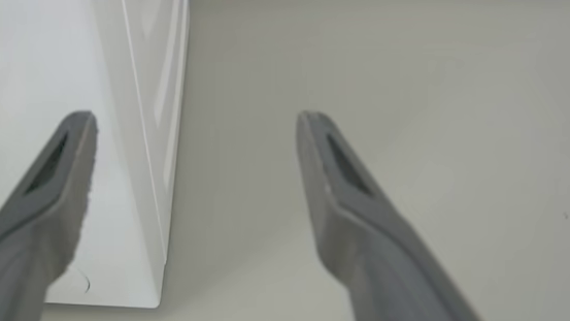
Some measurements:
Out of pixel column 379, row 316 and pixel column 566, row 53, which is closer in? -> Pixel column 379, row 316
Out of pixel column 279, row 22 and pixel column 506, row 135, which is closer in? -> Pixel column 506, row 135
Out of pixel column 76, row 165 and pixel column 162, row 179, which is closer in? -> Pixel column 76, row 165
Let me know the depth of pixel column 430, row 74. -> 0.750 m
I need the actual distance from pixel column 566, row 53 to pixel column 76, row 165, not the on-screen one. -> 0.847 m
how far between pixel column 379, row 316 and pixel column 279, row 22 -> 0.766 m
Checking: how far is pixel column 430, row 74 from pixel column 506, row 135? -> 0.129 m
